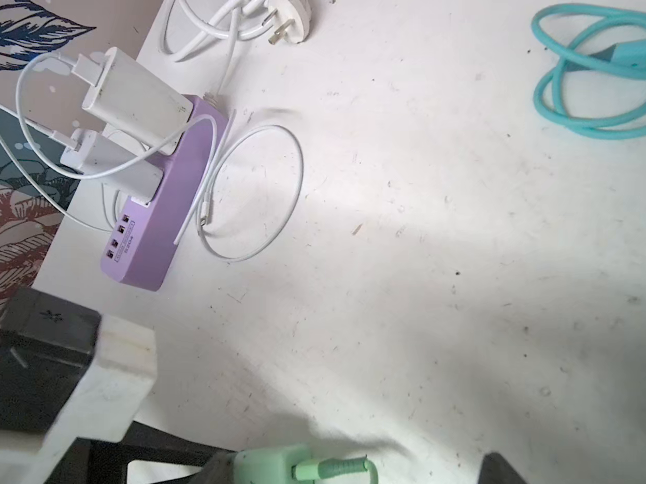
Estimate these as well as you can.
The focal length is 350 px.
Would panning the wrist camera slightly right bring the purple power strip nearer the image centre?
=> No
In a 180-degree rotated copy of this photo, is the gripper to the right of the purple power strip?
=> No
